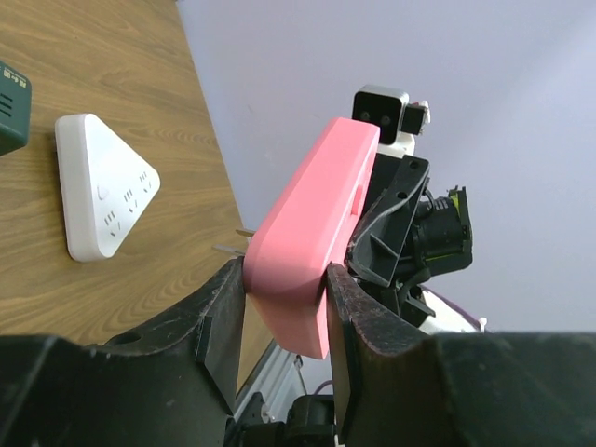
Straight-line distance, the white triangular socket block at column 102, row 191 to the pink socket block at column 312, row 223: 273 mm.
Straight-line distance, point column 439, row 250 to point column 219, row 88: 604 mm.
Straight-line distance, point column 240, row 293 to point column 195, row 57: 771 mm.
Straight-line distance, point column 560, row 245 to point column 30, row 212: 819 mm.
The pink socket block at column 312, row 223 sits 145 mm from the camera.
